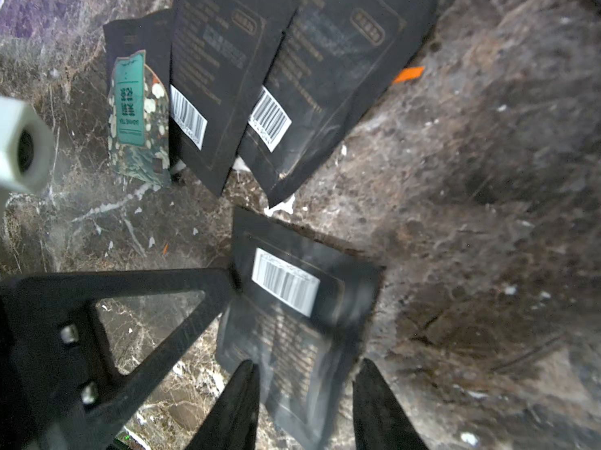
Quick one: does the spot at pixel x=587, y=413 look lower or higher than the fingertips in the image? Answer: Lower.
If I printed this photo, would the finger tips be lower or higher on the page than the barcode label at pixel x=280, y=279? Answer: Lower.
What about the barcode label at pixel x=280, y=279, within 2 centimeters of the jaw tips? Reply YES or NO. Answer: NO.
